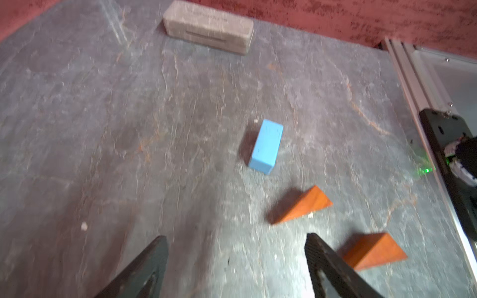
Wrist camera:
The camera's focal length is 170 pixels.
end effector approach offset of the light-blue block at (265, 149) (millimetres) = 119
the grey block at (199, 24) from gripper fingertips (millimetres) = 331
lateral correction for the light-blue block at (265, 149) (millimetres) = right 35
